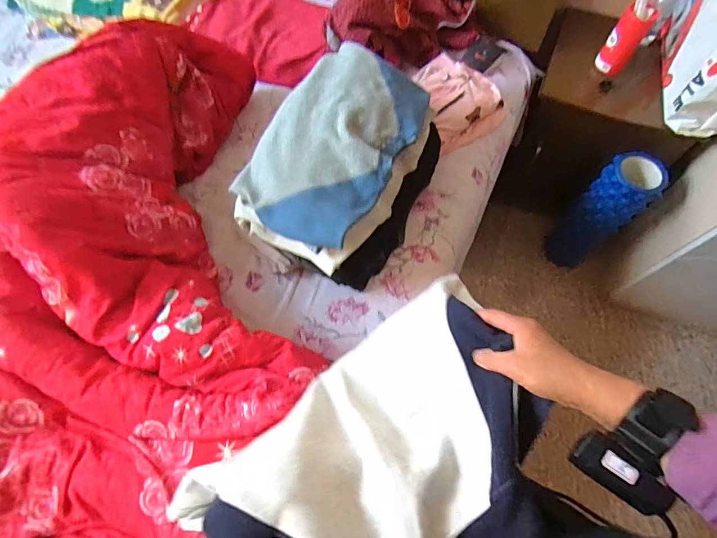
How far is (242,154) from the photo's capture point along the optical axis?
94.3cm

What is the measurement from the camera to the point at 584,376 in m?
0.36

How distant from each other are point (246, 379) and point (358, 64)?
605 mm

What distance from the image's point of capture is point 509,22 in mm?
1000

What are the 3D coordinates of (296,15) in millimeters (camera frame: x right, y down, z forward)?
(-153, -630, 1007)

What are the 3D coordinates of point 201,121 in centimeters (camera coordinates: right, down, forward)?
(-33.5, -31.5, 86.4)

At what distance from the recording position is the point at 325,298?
0.80 meters

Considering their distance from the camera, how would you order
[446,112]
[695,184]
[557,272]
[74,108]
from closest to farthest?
[74,108], [446,112], [695,184], [557,272]

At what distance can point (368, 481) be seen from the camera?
1.372 feet

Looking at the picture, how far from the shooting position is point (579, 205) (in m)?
1.20

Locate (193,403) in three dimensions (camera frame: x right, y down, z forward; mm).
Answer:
(-252, 205, 617)

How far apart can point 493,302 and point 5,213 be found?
116.1cm

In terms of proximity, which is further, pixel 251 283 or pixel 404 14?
pixel 404 14

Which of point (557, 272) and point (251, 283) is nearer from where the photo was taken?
point (251, 283)

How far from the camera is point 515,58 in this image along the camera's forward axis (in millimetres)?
994

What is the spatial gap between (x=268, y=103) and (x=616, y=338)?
118.3 cm

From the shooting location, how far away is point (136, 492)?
1.906ft

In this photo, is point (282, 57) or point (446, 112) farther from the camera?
point (282, 57)

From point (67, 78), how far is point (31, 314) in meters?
0.41

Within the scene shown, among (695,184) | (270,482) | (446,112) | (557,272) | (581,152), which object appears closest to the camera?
(270,482)

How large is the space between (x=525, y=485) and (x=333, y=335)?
0.45 meters

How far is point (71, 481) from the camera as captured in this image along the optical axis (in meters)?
0.60

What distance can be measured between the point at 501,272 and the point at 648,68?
2.183 feet
